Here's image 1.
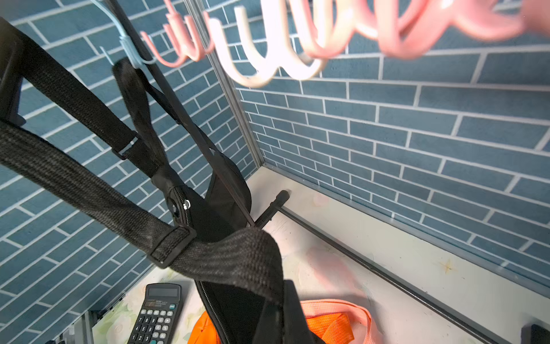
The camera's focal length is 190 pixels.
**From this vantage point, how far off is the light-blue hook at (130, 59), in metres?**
0.27 m

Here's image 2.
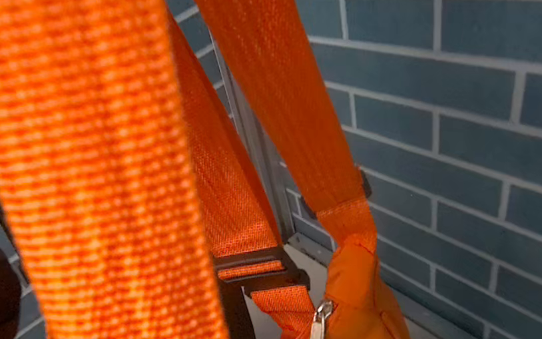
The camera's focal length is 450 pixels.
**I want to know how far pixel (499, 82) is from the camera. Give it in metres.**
0.34 m

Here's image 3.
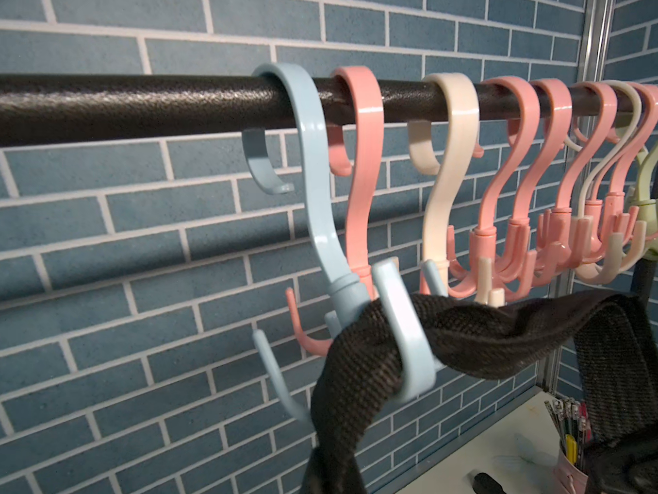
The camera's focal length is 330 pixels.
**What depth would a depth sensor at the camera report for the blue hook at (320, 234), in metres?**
0.11 m

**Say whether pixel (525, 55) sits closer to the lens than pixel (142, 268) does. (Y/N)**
N

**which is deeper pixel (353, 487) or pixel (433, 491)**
Pixel (433, 491)

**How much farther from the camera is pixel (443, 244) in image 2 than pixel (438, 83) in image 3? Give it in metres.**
0.31 m

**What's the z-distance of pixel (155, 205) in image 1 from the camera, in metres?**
0.62 m

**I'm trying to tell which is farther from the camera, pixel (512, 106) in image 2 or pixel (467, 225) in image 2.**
Pixel (467, 225) in image 2

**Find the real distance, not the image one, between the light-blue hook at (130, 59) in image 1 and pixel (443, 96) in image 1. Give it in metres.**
0.47 m

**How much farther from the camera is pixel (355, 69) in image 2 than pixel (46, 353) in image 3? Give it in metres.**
0.13 m

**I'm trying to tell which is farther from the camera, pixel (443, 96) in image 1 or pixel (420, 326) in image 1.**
Pixel (420, 326) in image 1

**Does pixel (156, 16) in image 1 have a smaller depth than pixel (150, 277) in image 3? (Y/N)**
N

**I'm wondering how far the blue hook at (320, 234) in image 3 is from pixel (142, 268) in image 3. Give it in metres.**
0.30 m

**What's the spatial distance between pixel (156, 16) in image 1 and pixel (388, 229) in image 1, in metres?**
0.78 m

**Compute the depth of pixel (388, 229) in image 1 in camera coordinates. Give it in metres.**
0.51 m

